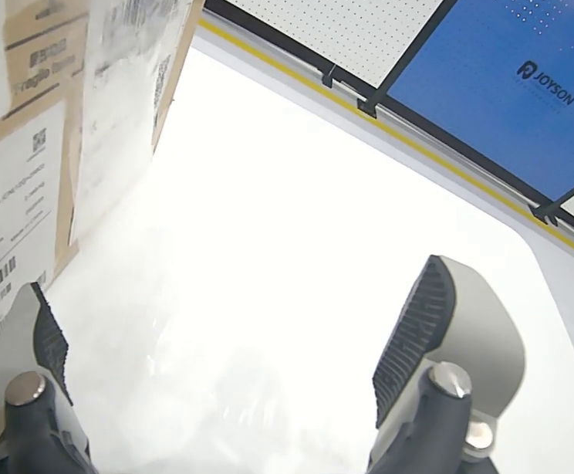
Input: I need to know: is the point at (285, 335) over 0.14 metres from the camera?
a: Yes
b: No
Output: a
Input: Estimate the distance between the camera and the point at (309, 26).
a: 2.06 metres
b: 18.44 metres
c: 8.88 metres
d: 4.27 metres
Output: a
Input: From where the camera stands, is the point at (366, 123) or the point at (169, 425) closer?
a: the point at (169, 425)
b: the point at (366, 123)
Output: a
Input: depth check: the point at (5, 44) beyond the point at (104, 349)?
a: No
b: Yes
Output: a
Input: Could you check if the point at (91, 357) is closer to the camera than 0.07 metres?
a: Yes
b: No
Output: b
